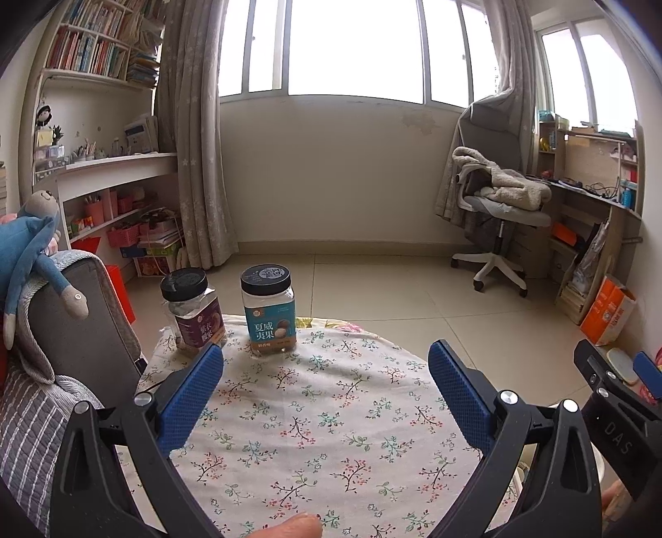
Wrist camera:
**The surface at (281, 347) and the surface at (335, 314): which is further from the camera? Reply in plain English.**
Of the two, the surface at (281, 347) and the surface at (335, 314), the farther is the surface at (335, 314).

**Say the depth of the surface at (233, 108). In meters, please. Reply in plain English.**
The surface at (233, 108) lies at roughly 1.289m from the camera.

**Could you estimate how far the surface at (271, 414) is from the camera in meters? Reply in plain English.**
The depth of the surface at (271, 414) is 0.359m.

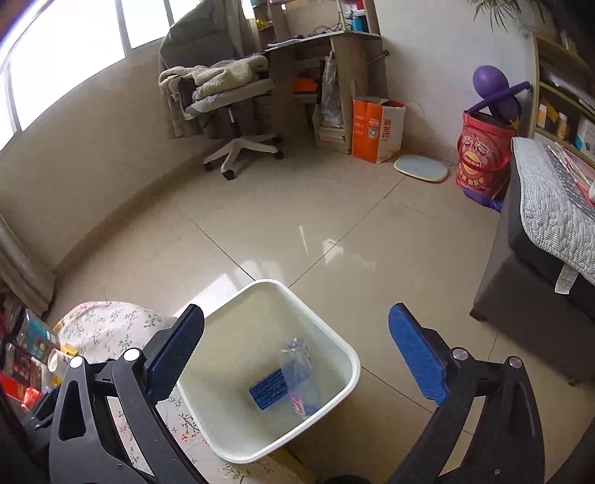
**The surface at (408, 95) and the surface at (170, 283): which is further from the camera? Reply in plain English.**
Of the two, the surface at (408, 95) and the surface at (170, 283), the farther is the surface at (408, 95).

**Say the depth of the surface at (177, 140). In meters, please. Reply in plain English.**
The surface at (177, 140) lies at roughly 1.355m from the camera.

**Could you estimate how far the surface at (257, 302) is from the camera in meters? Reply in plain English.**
The depth of the surface at (257, 302) is 0.363m.

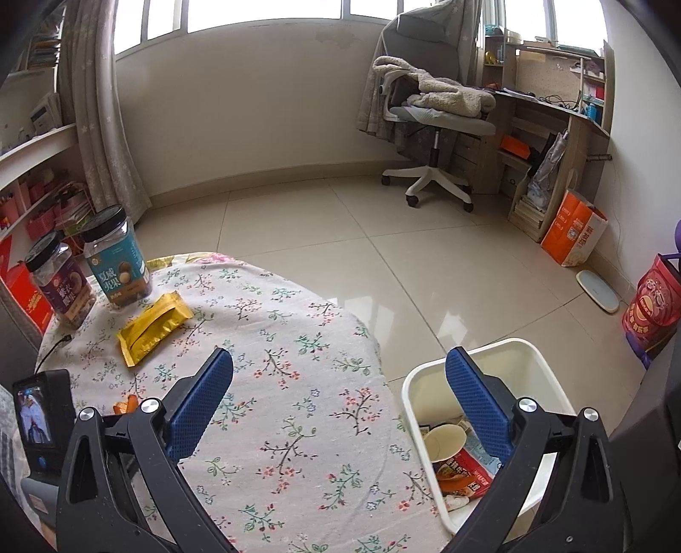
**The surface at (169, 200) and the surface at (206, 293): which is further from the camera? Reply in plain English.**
Of the two, the surface at (169, 200) and the surface at (206, 293), the farther is the surface at (169, 200).

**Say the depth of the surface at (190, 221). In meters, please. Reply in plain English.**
The surface at (190, 221) lies at roughly 1.162m from the camera.

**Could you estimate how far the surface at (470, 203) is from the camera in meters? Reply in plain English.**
The depth of the surface at (470, 203) is 1.226m.

